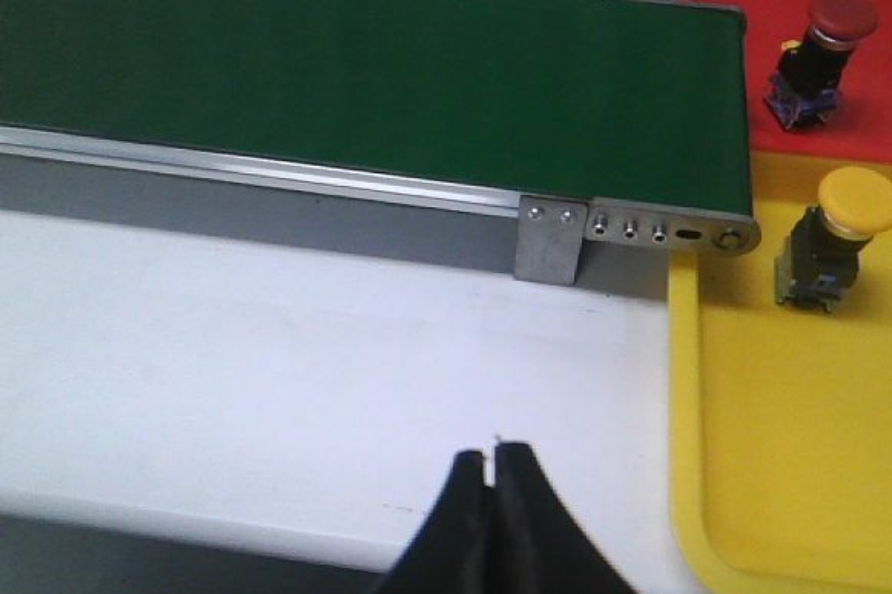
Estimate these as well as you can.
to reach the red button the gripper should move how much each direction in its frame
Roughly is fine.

Right: 19 cm; up: 7 cm; forward: 35 cm.

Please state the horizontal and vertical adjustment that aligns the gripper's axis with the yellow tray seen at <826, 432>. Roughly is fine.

Right: 16 cm; down: 12 cm.

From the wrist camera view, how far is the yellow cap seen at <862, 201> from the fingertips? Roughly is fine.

About 29 cm.

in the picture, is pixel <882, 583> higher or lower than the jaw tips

Lower.

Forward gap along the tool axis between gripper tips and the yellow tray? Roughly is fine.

About 22 cm.

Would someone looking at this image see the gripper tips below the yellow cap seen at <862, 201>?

Yes.

